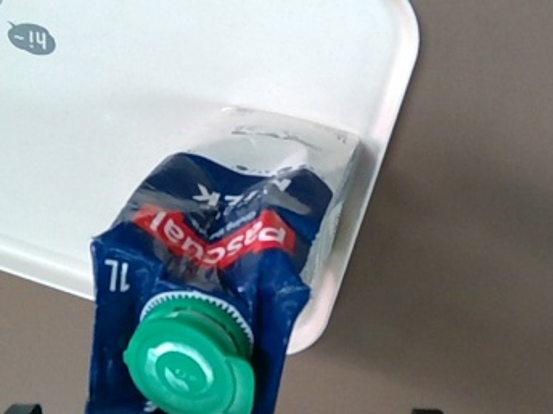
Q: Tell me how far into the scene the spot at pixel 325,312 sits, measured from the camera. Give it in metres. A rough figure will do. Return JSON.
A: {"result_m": 0.36}
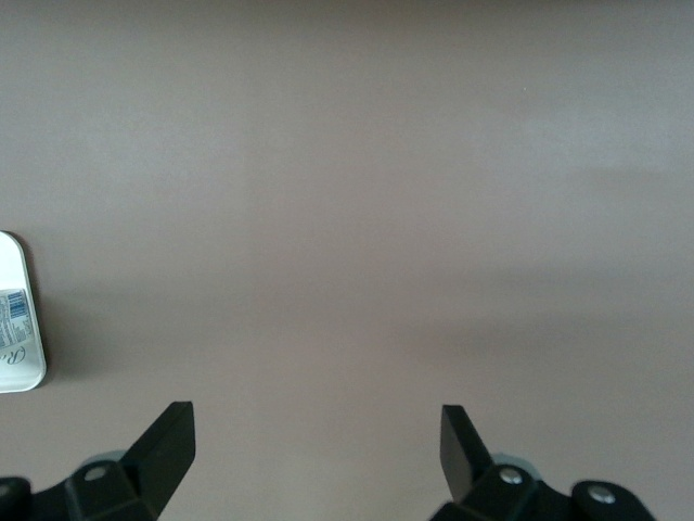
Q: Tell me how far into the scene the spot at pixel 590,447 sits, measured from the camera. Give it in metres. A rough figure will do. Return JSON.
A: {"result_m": 0.61}
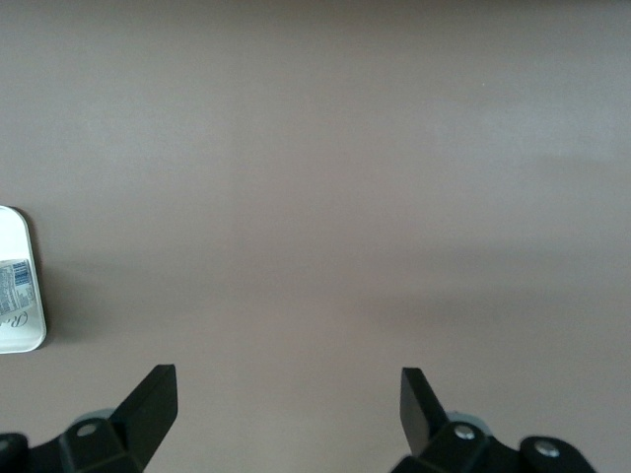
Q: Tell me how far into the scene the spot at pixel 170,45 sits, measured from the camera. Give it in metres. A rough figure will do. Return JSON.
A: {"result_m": 0.52}
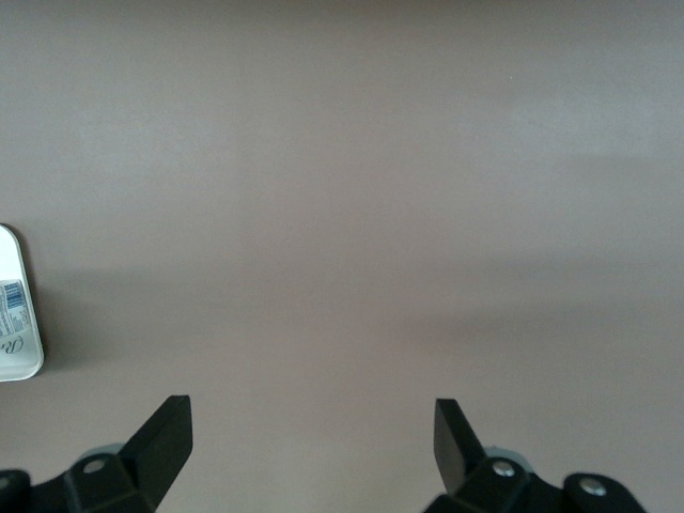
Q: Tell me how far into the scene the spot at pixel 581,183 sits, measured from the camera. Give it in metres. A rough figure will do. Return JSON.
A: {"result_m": 0.55}
